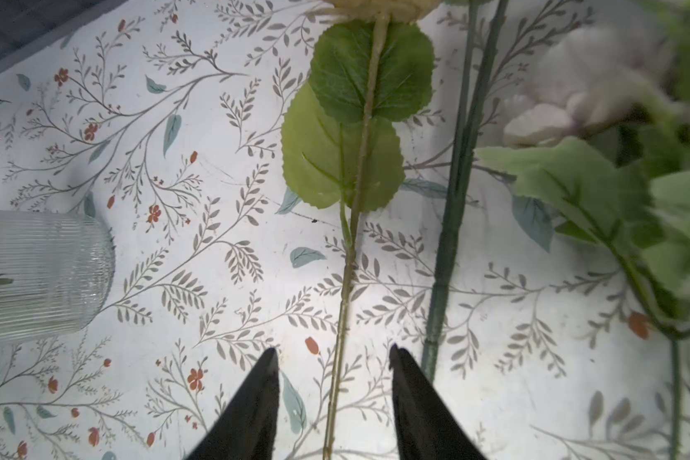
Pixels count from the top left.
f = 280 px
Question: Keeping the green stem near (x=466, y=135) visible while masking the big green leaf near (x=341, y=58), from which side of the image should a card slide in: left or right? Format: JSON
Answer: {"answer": "left"}

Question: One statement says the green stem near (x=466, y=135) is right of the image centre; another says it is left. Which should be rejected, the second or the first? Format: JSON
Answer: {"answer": "the second"}

